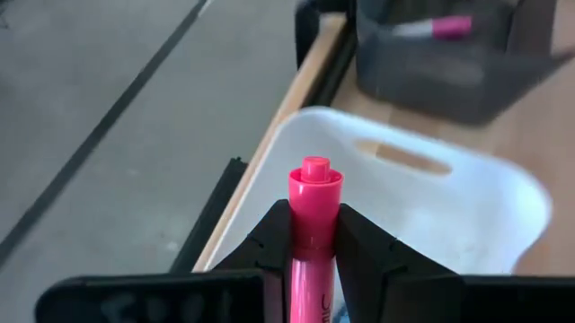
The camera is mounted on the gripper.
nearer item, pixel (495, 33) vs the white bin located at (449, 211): The white bin located at (449, 211)
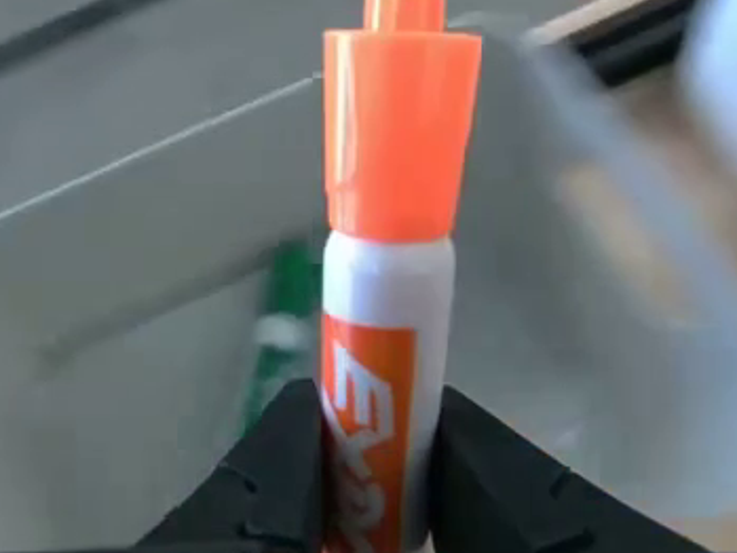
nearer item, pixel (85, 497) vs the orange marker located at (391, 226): The orange marker located at (391, 226)
